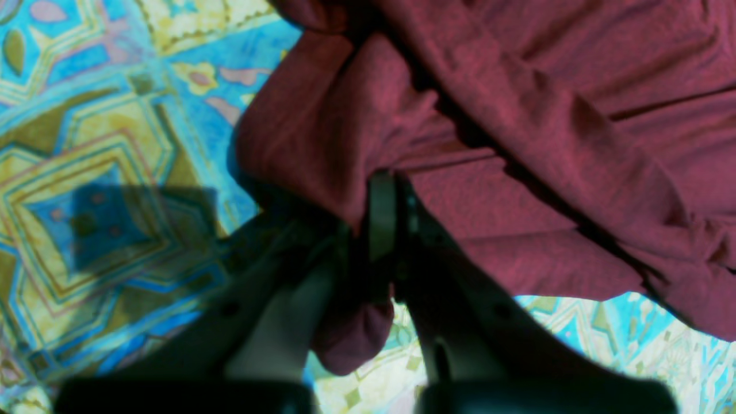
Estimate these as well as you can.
> What is the depth value of the spot at pixel (253, 106)? No need to be exact. Reply in plain English.
Close to 5 inches.
> How far back from the lens is the spot at pixel (264, 136)? No need to be exact. Reply in plain English.
5 inches from the camera.
> Checking: how far is the spot at pixel (264, 136) from the spot at pixel (15, 146)? No need to be exact. Reply in plain English.
Around 3 inches, point to point.
> What distance separates the spot at pixel (87, 312) from the camera? No need to be exact. Reply in plain English.
Close to 5 inches.
> From the camera, how far is the spot at pixel (15, 146)? No need to be exact. Reply in plain English.
Maybe 4 inches.
> How far apart, point to point, are the spot at pixel (703, 360) and the spot at pixel (25, 115)? No need to be exact. Reply in plain English.
approx 16 inches
